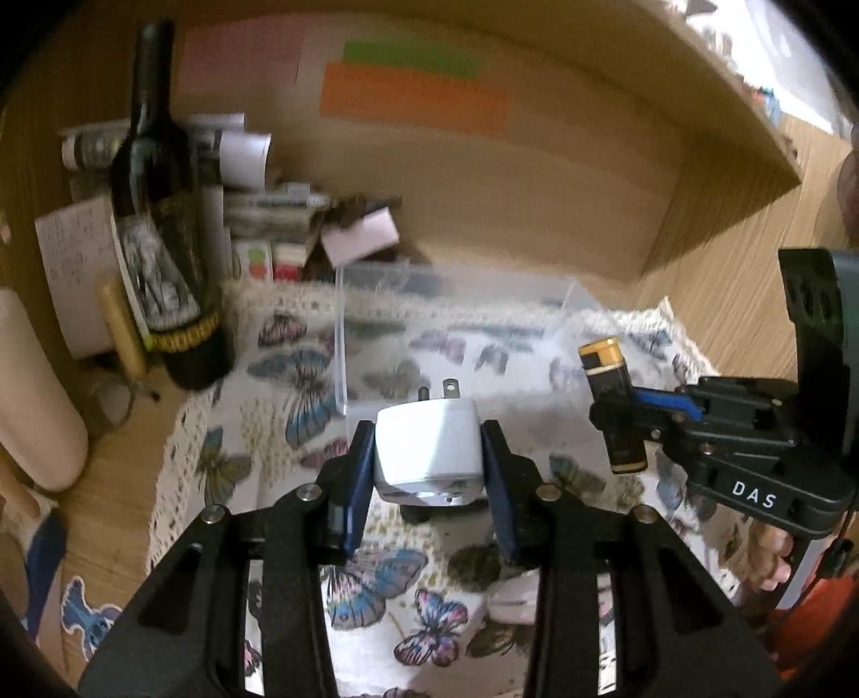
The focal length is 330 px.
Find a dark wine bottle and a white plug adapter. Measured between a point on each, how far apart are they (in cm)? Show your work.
Dark wine bottle: pixel (167, 231), depth ≈ 15.1 cm
White plug adapter: pixel (427, 451), depth ≈ 9.9 cm
Offset in the image plane ≈ 19.7 cm
Depth offset = 15.1 - 9.9 = 5.2 cm
Total distance = sqrt(offset in the image plane^2 + depth offset^2) = sqrt(19.7^2 + 5.2^2) = 20.4 cm
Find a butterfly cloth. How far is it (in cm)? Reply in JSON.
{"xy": [301, 387], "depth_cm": 24.9}
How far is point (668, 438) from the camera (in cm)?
11.4
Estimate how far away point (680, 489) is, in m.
0.229
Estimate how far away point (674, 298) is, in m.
0.410
